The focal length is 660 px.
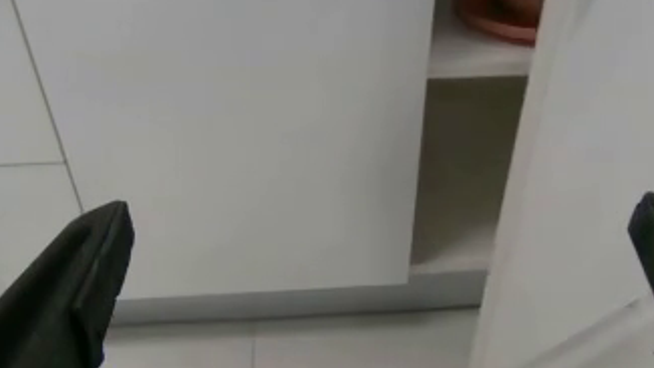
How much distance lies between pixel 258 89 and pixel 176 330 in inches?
16.18

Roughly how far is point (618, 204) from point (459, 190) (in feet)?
1.017

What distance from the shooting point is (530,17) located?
764 millimetres

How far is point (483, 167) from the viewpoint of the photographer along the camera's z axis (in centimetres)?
101.9

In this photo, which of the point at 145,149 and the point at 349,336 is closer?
the point at 145,149

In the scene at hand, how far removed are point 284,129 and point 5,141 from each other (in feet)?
0.961

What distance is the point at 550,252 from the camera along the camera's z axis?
2.219 ft

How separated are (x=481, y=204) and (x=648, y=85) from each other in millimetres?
385

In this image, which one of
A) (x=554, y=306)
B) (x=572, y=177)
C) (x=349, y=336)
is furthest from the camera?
(x=349, y=336)

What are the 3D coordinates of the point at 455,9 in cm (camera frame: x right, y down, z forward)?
(15.3, -20.2, 79.9)

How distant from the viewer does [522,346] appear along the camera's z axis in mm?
767

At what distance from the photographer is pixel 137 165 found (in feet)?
2.408

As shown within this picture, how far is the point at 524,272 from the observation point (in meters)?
0.669

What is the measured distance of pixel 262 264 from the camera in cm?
82.7

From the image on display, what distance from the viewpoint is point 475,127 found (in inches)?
42.79

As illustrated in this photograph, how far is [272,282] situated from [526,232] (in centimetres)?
34.8

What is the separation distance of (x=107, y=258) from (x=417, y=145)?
25.44 inches

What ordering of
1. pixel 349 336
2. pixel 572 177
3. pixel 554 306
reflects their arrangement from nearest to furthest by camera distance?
pixel 572 177, pixel 554 306, pixel 349 336

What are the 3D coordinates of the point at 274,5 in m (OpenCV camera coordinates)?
(-0.047, -0.165, 0.645)

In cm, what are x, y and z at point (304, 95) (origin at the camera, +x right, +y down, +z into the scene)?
(-2.1, -8.9, 70.0)

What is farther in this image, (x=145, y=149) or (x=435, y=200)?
(x=435, y=200)

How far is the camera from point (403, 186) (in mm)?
774

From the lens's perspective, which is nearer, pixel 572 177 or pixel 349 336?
pixel 572 177
